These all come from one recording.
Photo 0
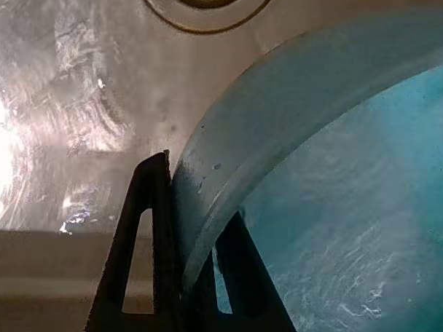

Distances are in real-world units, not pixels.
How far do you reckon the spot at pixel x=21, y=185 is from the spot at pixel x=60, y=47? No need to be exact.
4 in
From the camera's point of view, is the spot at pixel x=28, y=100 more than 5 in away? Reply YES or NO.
YES
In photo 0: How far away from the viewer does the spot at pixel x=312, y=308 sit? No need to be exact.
7 in
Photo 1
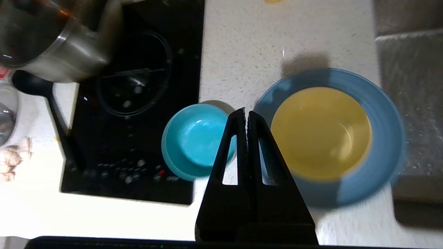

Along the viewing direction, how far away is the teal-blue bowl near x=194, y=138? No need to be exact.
15 in
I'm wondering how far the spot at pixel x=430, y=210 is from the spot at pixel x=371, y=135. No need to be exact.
5 in
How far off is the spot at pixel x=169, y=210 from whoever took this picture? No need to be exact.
15 in
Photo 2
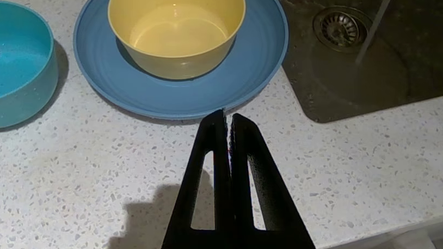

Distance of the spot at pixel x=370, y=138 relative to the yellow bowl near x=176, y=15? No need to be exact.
9 in
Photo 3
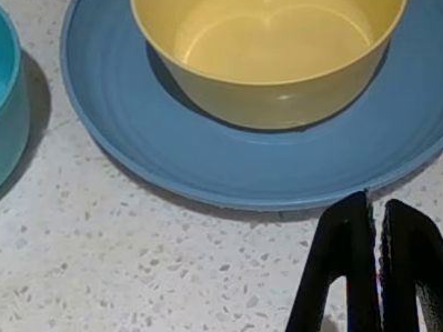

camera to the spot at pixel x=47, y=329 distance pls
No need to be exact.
12 in
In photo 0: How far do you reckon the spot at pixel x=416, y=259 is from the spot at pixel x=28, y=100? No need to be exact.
9 in
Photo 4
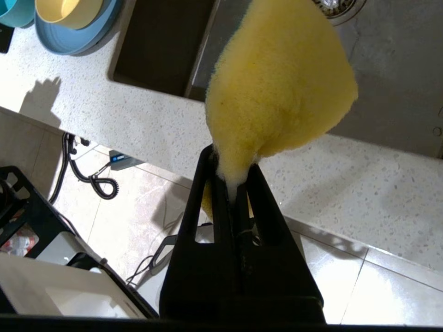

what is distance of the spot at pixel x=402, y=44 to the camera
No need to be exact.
20 in
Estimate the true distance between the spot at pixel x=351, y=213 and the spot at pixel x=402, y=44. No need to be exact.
14 in
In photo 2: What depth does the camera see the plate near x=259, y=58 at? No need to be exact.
14 in
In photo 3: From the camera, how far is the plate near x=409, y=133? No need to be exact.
13 in
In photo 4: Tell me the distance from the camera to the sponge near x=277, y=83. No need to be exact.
5 in
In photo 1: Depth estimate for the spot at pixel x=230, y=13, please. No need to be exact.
17 in
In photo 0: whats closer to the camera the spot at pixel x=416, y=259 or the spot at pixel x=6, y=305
the spot at pixel x=416, y=259
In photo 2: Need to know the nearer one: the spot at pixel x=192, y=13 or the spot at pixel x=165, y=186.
the spot at pixel x=165, y=186
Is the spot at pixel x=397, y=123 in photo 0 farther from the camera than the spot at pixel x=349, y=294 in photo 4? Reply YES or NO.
NO
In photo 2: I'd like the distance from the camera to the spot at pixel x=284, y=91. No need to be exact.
14 in
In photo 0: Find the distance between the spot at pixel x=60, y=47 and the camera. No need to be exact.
12 in
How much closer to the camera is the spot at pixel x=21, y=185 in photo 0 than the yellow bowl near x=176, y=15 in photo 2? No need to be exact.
3 in
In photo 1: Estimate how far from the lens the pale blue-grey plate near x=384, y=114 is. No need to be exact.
12 in
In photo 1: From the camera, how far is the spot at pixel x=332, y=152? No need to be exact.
12 in
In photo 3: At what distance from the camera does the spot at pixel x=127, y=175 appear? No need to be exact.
14 in
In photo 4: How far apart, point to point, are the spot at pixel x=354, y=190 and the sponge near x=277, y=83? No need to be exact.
10 in
